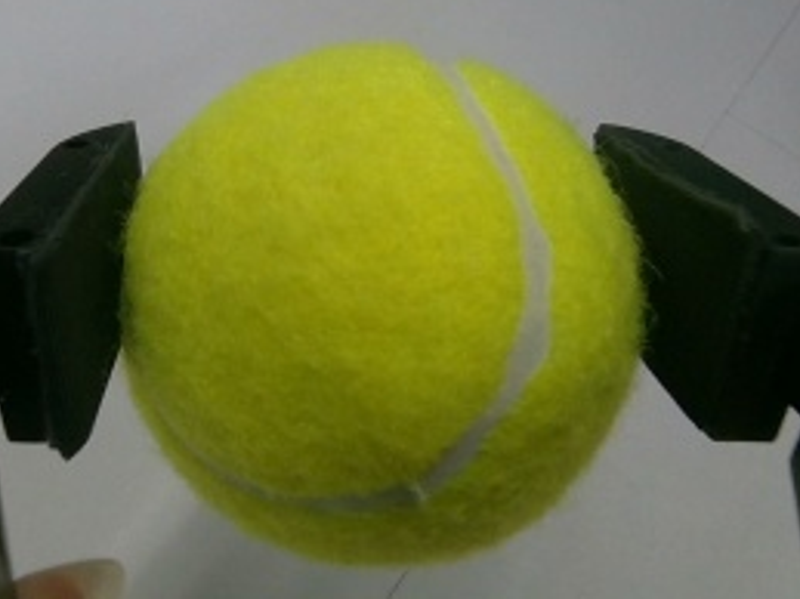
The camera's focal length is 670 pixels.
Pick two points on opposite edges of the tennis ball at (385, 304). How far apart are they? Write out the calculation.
Physical size: about 6.7 cm
Endpoints: (125, 304), (640, 304)
Apparent size = 640 - 125 = 515 px
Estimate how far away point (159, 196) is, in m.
0.089
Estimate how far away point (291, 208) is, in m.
0.076
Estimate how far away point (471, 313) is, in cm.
7.3
